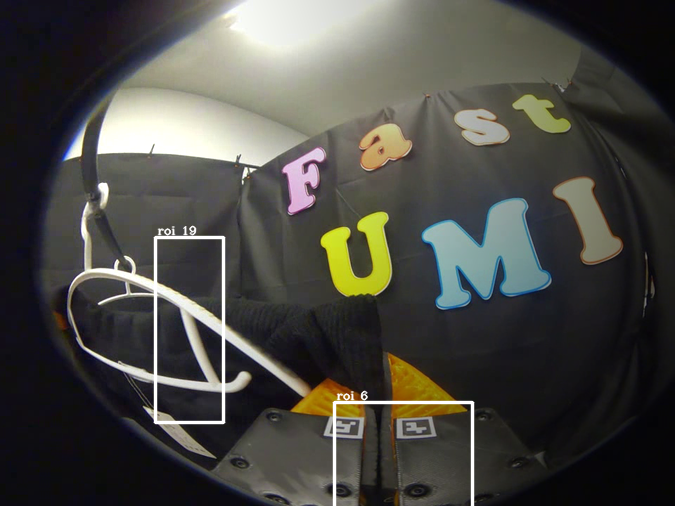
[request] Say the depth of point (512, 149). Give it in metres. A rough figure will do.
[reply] 0.47 metres
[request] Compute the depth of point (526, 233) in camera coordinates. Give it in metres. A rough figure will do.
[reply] 0.42 metres
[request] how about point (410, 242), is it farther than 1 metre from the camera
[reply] no
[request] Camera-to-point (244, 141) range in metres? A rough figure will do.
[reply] 2.55 metres
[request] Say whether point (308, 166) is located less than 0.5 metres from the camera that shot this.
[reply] no
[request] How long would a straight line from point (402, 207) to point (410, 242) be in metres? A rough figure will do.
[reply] 0.14 metres
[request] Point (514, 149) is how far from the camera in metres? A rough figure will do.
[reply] 0.47 metres
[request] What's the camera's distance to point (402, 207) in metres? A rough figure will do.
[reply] 0.69 metres
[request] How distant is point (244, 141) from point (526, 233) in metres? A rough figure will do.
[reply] 3.26 metres
